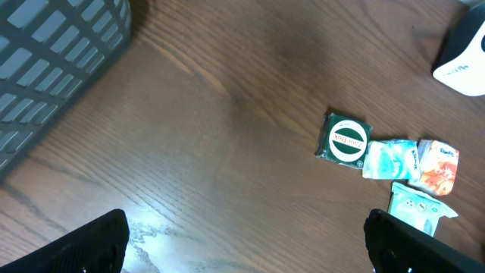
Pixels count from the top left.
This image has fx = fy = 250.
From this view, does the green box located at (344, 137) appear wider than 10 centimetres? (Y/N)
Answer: N
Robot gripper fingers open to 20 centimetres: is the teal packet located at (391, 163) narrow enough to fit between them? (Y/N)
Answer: Y
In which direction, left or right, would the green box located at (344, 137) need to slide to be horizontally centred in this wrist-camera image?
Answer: Left
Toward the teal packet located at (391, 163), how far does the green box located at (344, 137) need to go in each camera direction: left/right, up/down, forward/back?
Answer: Right 6.5 centimetres; down 3.5 centimetres; forward 0.2 centimetres
